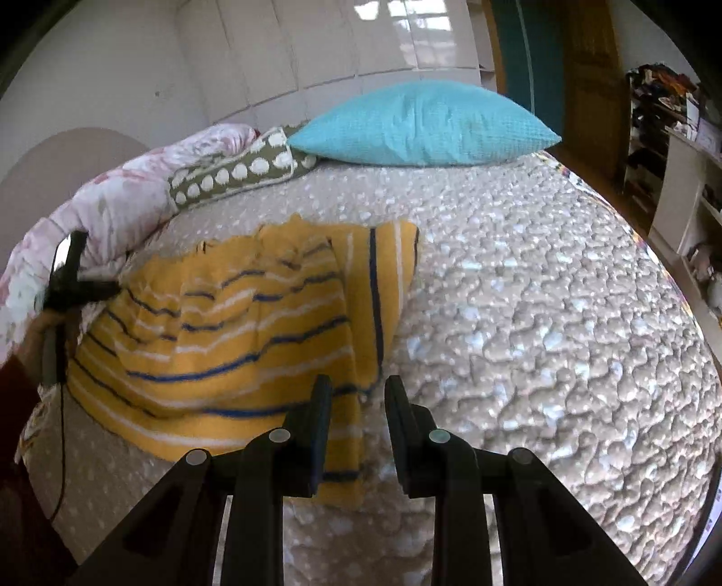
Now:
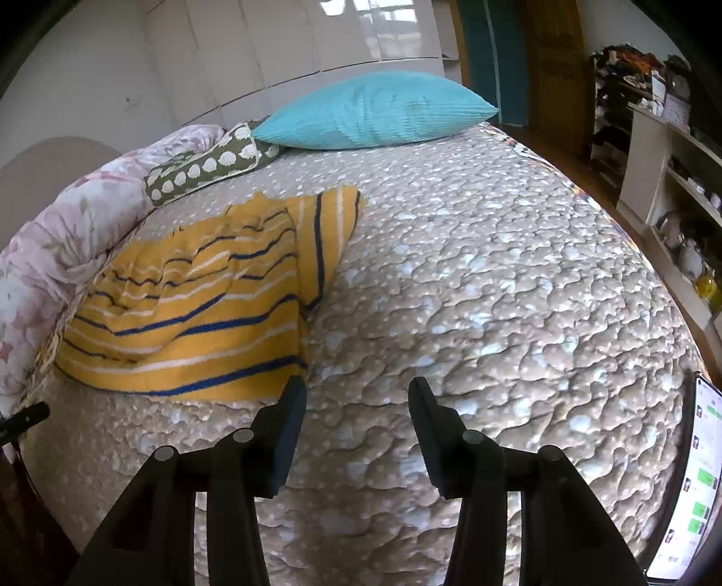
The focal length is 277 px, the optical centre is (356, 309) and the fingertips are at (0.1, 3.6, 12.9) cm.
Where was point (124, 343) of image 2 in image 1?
[137, 384]
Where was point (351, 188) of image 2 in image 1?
[407, 222]
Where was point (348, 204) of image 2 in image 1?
[407, 245]
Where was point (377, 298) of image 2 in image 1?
[443, 380]
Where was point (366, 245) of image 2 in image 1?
[428, 303]
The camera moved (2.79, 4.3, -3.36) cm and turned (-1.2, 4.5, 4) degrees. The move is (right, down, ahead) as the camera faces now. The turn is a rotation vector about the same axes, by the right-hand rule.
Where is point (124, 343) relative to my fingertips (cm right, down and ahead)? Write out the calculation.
Same point in image 1: (137, 384)
Lens distortion: too large to triangulate
Depth: about 18.8 cm
Right of the camera: about -21.4 cm
Down from the camera: about 3.1 cm
From the fingertips = (right, down, depth) - fingertips = (-21.4, 3.1, 18.8) - (0.1, 3.6, 12.9) = (-21.5, -0.5, 5.9) cm
Between the fingers? no
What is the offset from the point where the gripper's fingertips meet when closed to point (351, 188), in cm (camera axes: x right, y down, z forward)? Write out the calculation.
Same point in image 1: (407, 222)
Lens distortion: too large to triangulate
Depth: about 26.2 cm
Right of the camera: about -0.5 cm
Down from the camera: about -12.3 cm
From the fingertips = (right, down, depth) - fingertips = (-0.5, -12.3, 26.2) - (0.1, 3.6, 12.9) = (-0.6, -15.9, 13.3) cm
Between the fingers? no
